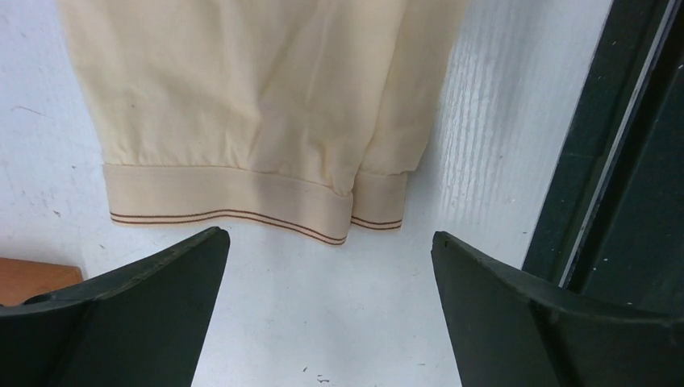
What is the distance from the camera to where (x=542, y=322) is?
0.068 meters

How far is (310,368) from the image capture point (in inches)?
9.77

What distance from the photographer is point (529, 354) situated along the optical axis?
0.072 metres

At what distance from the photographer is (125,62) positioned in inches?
7.01

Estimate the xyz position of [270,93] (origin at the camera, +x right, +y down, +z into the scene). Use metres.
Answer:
(-0.035, -0.053, 0.177)

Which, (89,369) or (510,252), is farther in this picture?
(510,252)

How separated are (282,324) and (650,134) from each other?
9.11 inches

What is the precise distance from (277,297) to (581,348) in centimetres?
19.3

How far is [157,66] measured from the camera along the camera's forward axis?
178 mm

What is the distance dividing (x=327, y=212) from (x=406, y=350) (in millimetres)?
115

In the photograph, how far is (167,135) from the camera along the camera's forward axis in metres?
0.191

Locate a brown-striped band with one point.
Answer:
(226, 201)

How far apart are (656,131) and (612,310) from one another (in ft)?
0.483

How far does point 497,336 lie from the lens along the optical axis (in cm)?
8.7

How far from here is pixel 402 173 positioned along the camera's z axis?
7.21 inches

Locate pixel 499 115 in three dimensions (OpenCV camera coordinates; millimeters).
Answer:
(78, -40, 169)

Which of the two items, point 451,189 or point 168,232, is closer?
point 451,189
